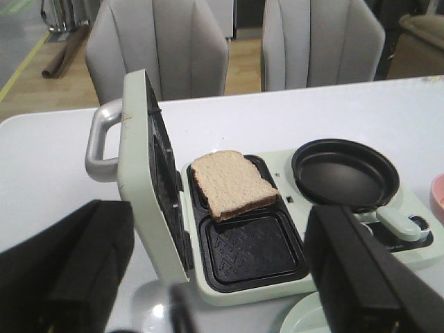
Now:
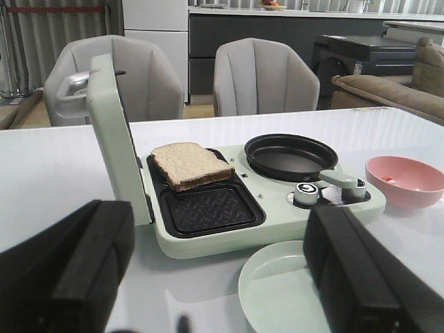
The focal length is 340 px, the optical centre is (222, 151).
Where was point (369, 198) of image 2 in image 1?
[431, 240]
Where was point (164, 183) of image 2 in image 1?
[204, 207]
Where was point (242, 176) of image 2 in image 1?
[287, 200]
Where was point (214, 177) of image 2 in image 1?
[256, 204]
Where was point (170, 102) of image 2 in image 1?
[213, 64]
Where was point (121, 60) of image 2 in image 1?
[162, 14]
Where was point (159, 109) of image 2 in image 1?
[202, 70]
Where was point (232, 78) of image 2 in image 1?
[282, 32]
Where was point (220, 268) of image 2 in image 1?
[259, 311]
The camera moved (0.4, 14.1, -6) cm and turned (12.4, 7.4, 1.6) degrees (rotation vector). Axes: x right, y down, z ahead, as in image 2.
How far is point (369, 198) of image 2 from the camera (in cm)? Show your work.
Same point in image 1: (431, 240)
Lens distortion: small
Without the rotation = (431, 240) rotated by (-12.4, -7.4, -1.6) degrees = (392, 310)
Shift in y = 310 - 198 = 112 px
Pixels from centre = 310 - 151 = 159 px
Depth = (focal length * move down - pixels from centre * move ahead) / shift = (340 * 14.1 - 159 * (-6)) / 112 = (4794 - (-954)) / 112 = 5748 / 112 = 51.3 cm
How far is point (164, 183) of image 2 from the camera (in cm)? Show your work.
Same point in image 1: (204, 207)
Lens distortion: small
Without the rotation = (204, 207) rotated by (-12.4, -7.4, -1.6) degrees = (159, 290)
Shift in y = 290 - 183 = 107 px
Pixels from centre = 290 - 151 = 139 px
Depth = (focal length * move down - pixels from centre * move ahead) / shift = (340 * 14.1 - 139 * (-6)) / 107 = (4794 - (-834)) / 107 = 5628 / 107 = 52.6 cm
